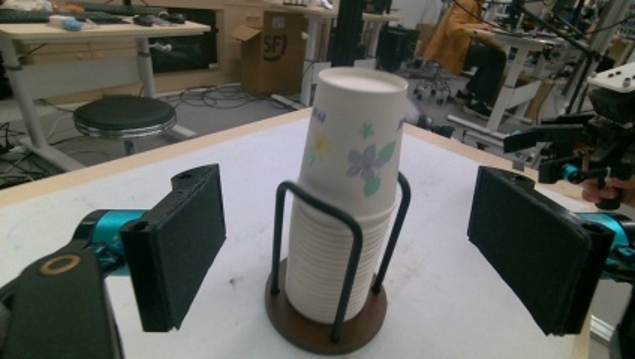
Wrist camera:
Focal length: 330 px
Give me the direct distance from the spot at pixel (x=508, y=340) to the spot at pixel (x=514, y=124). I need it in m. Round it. About 3.0 meters apart.
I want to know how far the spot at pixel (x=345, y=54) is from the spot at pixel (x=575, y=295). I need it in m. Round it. Looks like 1.5 meters.
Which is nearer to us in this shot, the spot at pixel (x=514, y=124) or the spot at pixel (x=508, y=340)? Going with the spot at pixel (x=508, y=340).
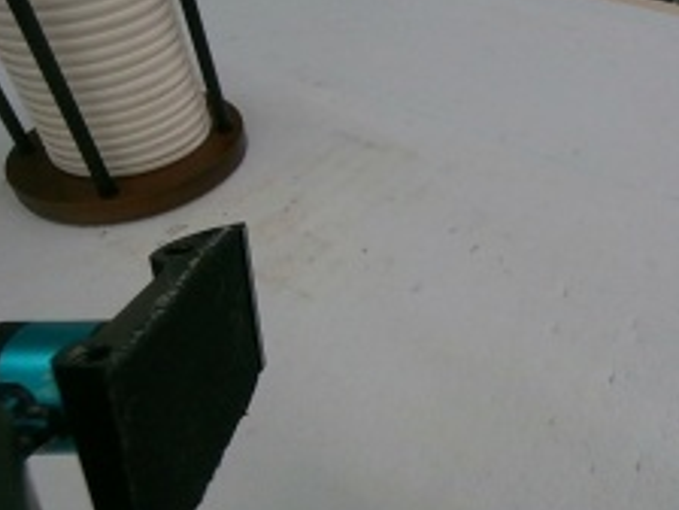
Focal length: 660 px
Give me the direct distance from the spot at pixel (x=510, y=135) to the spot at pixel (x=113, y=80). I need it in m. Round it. About 0.2 meters apart.
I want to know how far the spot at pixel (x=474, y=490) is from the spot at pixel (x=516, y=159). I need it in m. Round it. Looks like 0.2 meters.
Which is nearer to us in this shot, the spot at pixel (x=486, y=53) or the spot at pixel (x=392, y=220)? Going with the spot at pixel (x=392, y=220).
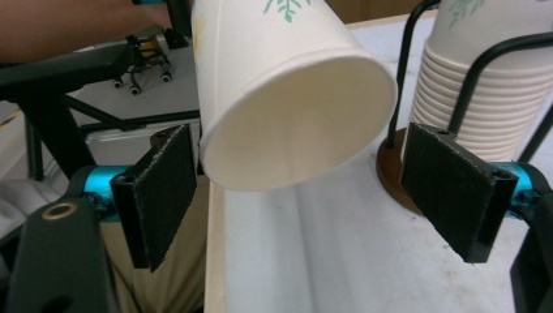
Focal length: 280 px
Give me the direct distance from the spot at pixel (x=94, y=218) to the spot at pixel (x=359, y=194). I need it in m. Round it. About 0.2 meters apart.
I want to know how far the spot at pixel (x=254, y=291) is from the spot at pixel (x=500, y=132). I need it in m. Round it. Looks like 0.2 meters.
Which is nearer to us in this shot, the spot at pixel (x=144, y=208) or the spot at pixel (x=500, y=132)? Going with the spot at pixel (x=144, y=208).
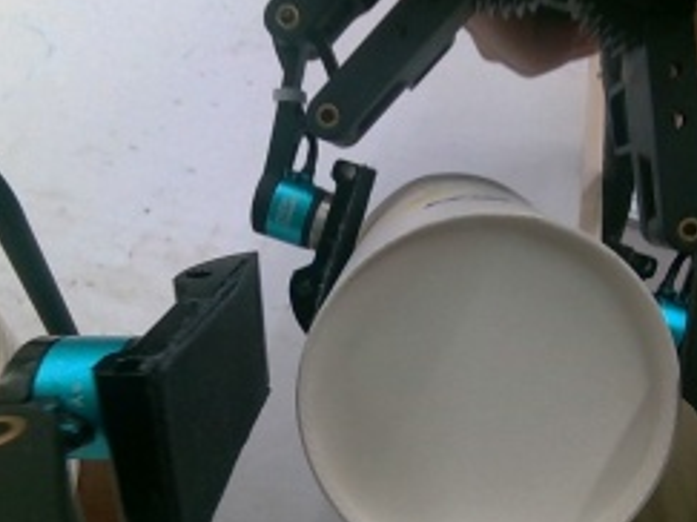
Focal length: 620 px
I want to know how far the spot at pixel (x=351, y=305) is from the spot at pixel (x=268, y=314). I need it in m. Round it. Looks like 0.2 meters.
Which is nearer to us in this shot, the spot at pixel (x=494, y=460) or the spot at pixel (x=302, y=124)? Going with the spot at pixel (x=494, y=460).
